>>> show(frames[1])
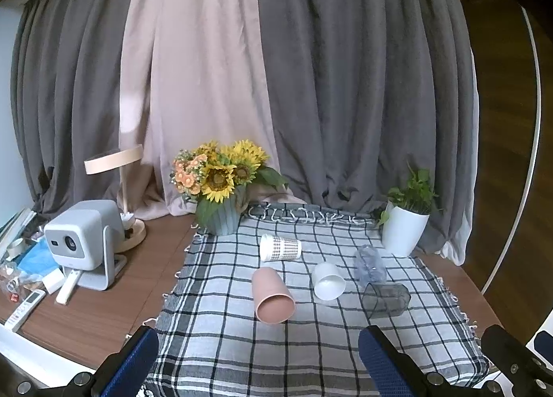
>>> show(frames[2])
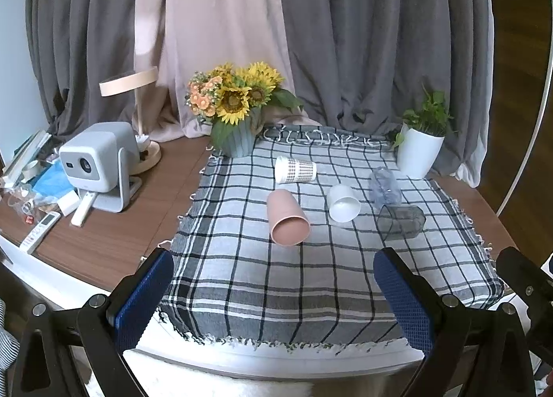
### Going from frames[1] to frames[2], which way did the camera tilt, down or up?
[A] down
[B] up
A

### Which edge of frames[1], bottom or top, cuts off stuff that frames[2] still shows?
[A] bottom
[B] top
A

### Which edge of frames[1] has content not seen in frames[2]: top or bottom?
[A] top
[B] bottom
A

